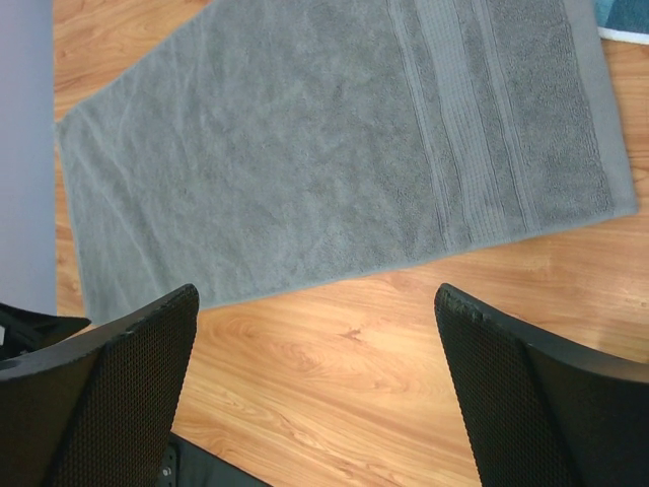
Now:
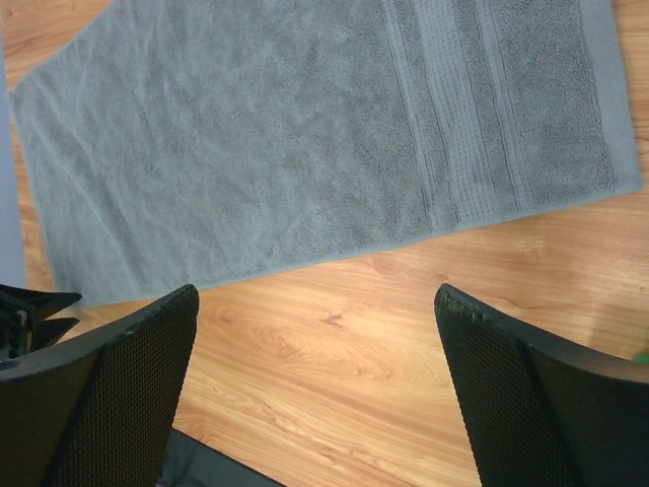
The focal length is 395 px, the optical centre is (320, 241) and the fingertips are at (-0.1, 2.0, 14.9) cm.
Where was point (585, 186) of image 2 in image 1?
[586, 209]
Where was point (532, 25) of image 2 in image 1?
[535, 69]
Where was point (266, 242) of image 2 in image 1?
[290, 261]
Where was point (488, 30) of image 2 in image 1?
[496, 73]
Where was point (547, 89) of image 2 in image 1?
[549, 124]
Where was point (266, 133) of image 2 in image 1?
[293, 161]
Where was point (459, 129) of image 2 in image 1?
[471, 158]
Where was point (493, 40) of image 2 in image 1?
[500, 81]
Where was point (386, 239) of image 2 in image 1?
[404, 258]
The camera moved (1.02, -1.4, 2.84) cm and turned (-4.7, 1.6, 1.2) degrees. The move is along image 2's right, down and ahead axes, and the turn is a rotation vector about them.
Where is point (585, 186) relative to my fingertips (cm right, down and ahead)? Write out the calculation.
Same point in image 1: (586, 209)
Lens distortion: small
With the camera's turn undone = (586, 209) rotated by (4.7, -1.6, -1.2) degrees = (572, 172)
Shift in y = 172 − 186 = -14 px
Pixels from centre = 172 − 241 = -69 px
Depth = (focal length × move down − pixels from centre × move ahead) / shift = (395 × (-1.4) − (-69) × 2.84) / (-14) = (-553 − (-195.96)) / (-14) = -357.04 / (-14) = 25.5 cm
Right of the camera ≈ 17.4 cm
Down from the camera ≈ -3.6 cm
From the fingertips = (right, down, depth) − fingertips = (17.4, -3.6, 25.5) − (-0.1, 2.0, 14.9) = (17.5, -5.6, 10.6) cm
Would the fingertips close on that exact spot? no
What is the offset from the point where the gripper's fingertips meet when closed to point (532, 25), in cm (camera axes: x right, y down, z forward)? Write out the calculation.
Same point in image 1: (535, 69)
Lens distortion: small
With the camera's turn undone = (535, 69) rotated by (4.7, -1.6, -1.2) degrees = (525, 27)
Shift in x = 525 − 532 = -7 px, too small to triangulate
Depth ≈ 25.5 cm
Right of the camera ≈ 14.0 cm
Down from the camera ≈ -14.2 cm
From the fingertips = (right, down, depth) − fingertips = (14.0, -14.2, 25.5) − (-0.1, 2.0, 14.9) = (14.1, -16.2, 10.6) cm
Would the fingertips close on that exact spot? no
